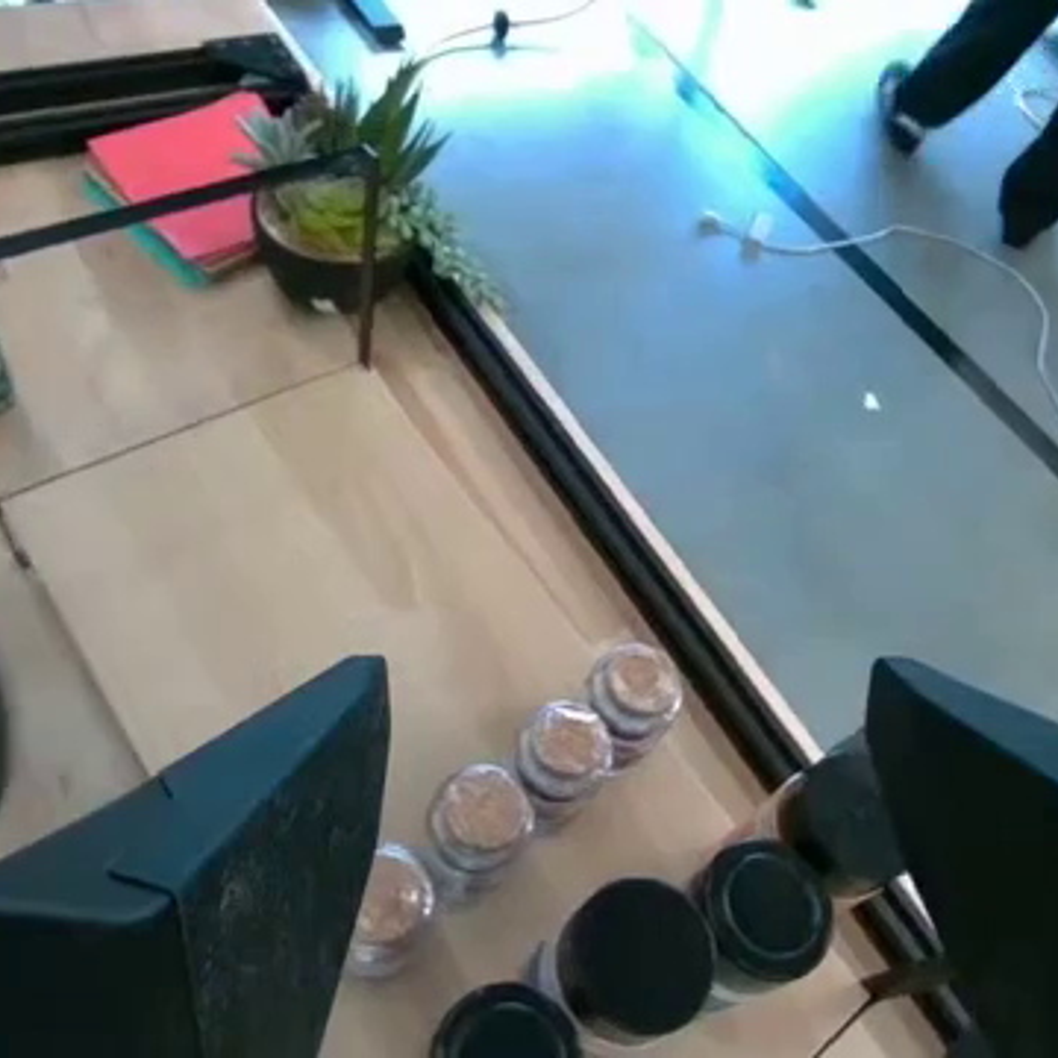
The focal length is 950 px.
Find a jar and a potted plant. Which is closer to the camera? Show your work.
Jar: pixel (633, 686), depth ≈ 38.7 cm
Potted plant: pixel (307, 216), depth ≈ 55.4 cm
Comparison: 38.7 < 55.4
Closer to the camera: jar
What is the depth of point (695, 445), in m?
1.723
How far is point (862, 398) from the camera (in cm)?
188.2
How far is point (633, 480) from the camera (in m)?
1.645
